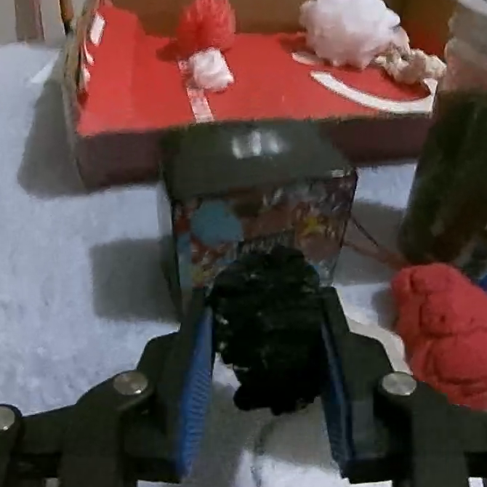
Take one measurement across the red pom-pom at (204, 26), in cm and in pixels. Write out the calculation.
Actual size ≈ 5.1 cm
Endpoints: (177, 26), (235, 26)
Size in pixels = 235 − 177 = 58 px
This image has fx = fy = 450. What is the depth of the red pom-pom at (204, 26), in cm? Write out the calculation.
Depth = focal length × actual size ÷ size in pixels = 450 × 5.1 ÷ 58 = 39.6 cm
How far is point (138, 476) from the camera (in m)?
0.065
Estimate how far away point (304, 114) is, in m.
0.314
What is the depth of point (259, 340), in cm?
10.1
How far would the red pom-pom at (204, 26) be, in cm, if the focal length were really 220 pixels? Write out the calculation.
Depth = focal length × actual size ÷ size in pixels = 220 × 5.1 ÷ 58 = 19.3 cm
